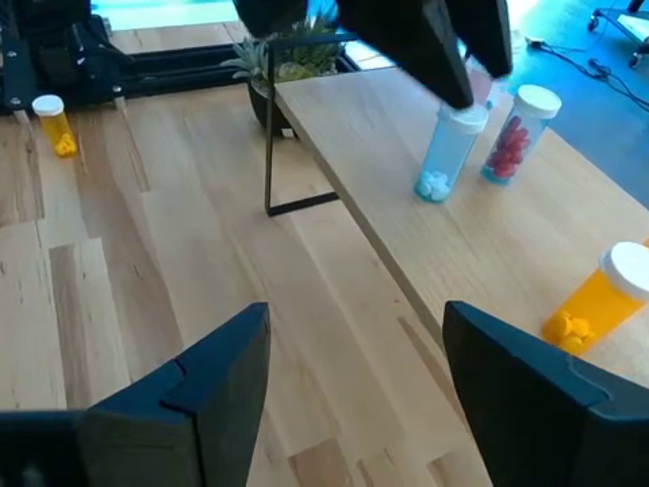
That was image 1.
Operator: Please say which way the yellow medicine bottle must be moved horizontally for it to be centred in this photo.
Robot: right
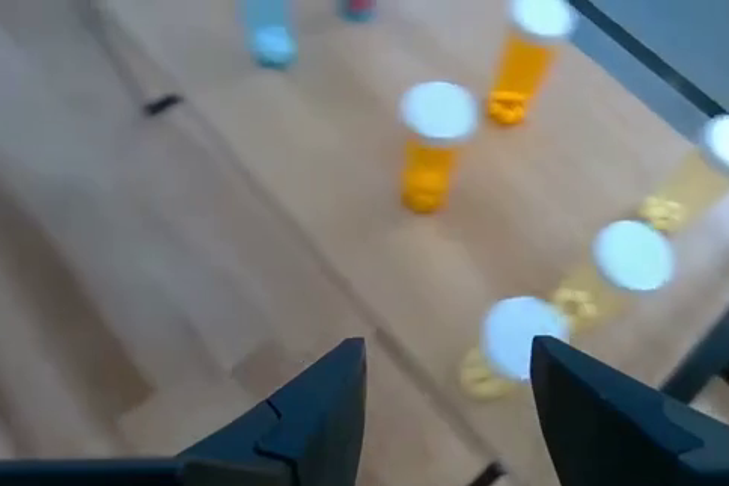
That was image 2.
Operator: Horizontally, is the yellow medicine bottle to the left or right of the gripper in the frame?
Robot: right
